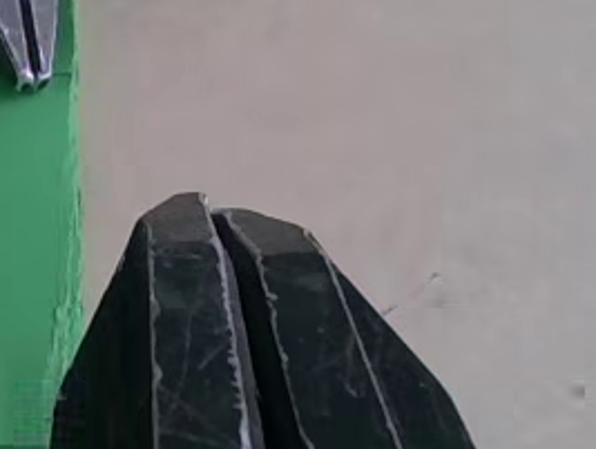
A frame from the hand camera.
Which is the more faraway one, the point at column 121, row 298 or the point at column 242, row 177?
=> The point at column 242, row 177.
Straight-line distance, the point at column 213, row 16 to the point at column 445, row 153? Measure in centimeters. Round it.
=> About 6 centimeters.
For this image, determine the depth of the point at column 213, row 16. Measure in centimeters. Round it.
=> About 19 centimeters.
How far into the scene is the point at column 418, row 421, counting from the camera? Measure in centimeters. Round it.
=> About 7 centimeters.
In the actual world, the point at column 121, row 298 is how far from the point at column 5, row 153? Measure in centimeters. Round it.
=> About 10 centimeters.
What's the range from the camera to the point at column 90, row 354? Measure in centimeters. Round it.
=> About 7 centimeters.
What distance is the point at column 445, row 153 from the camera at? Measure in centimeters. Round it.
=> About 17 centimeters.
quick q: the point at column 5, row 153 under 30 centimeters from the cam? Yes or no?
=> Yes.
